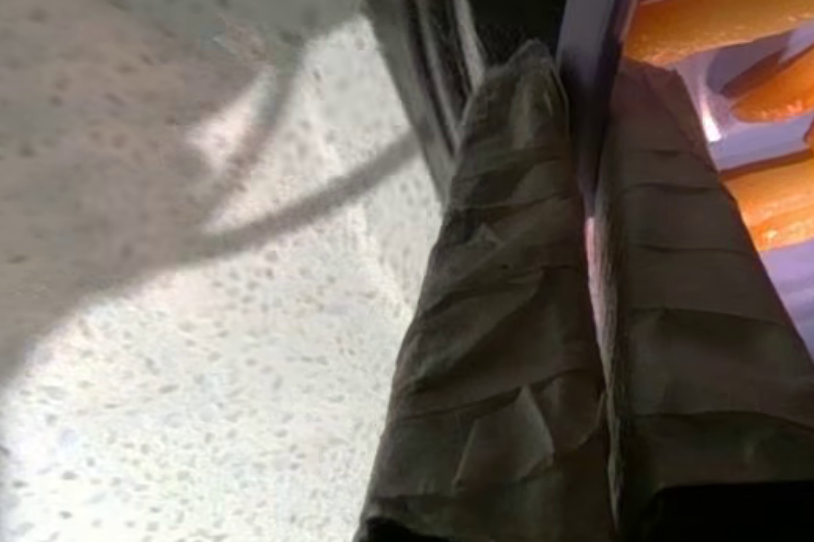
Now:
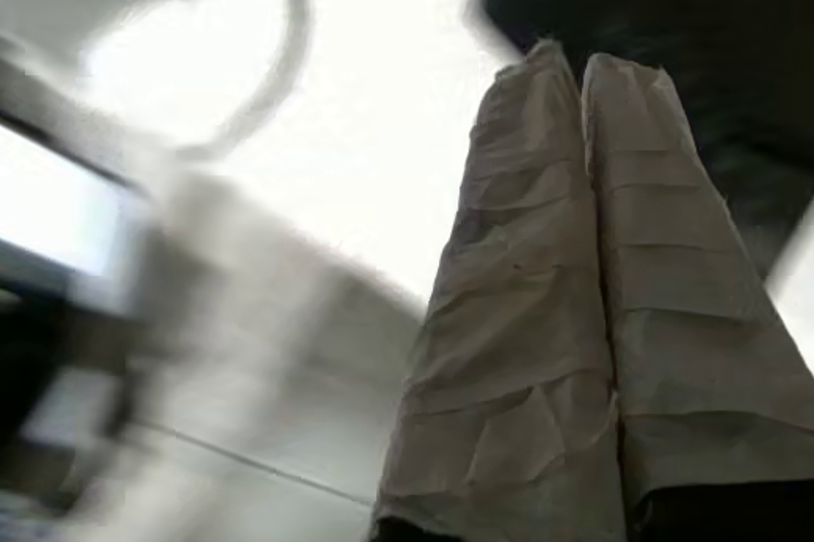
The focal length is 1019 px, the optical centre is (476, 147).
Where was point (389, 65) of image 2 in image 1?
out of view
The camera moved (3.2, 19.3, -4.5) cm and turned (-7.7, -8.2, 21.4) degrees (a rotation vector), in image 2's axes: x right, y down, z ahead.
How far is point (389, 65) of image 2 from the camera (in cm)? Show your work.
Match in image 1: out of view, so can't triangulate
Depth by eye ≈ 36.9 cm
